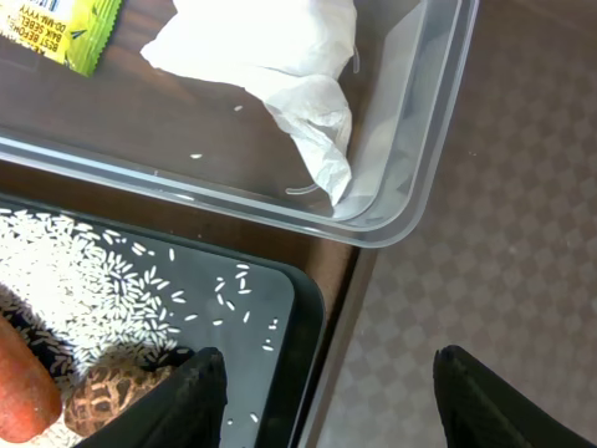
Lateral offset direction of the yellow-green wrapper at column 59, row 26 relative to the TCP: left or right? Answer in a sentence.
Horizontally, the yellow-green wrapper at column 59, row 26 is offset from the gripper to the left.

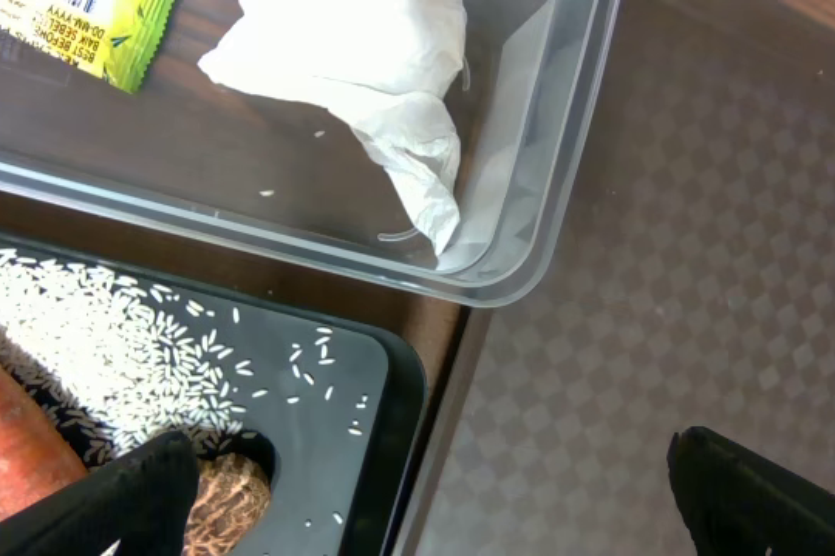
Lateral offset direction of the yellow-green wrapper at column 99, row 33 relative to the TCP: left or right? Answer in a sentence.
Horizontally, the yellow-green wrapper at column 99, row 33 is offset from the gripper to the left.

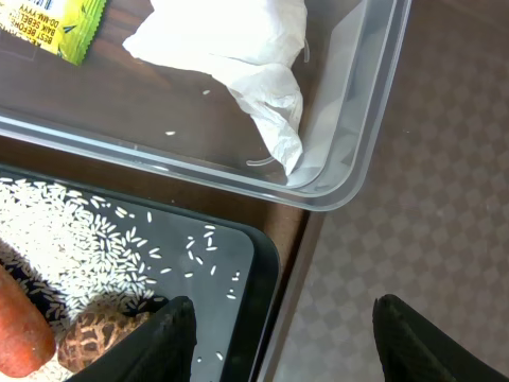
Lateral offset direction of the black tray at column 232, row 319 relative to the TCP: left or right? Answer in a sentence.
Horizontally, the black tray at column 232, row 319 is offset from the gripper to the left.

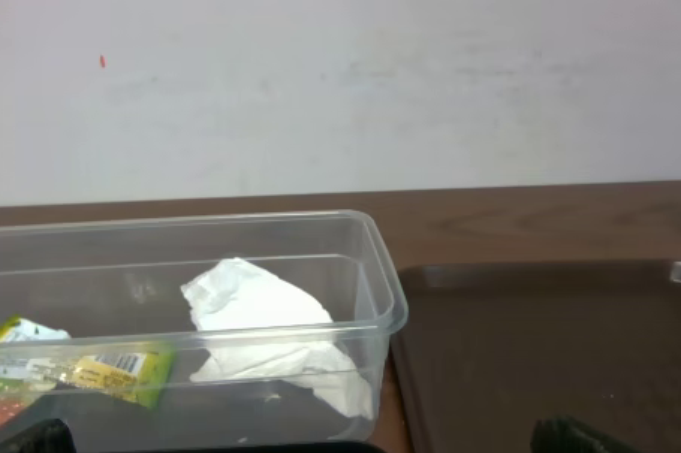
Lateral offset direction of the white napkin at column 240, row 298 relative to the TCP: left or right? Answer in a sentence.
Horizontally, the white napkin at column 240, row 298 is offset from the gripper to the left.

